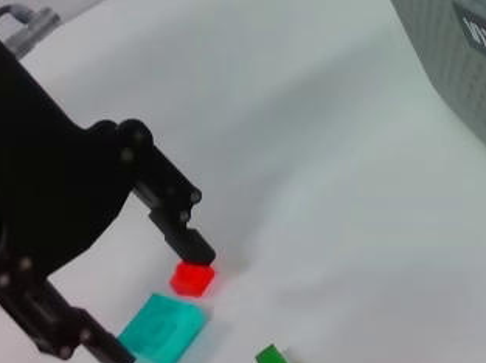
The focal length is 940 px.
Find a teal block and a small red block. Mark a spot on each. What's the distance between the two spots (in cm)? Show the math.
Teal block: at (163, 331), depth ≈ 42.6 cm
Small red block: at (190, 280), depth ≈ 44.7 cm
Difference across the image ≈ 2.0 cm
Depth difference = 44.7 − 42.6 = 2.1 cm
Straight-line distance = √(difference across the image² + depth difference²) = √(2.0² + 2.1²) = 2.9 cm
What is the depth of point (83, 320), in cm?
37.5
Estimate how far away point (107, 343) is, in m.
0.386
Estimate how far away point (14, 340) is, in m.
0.486
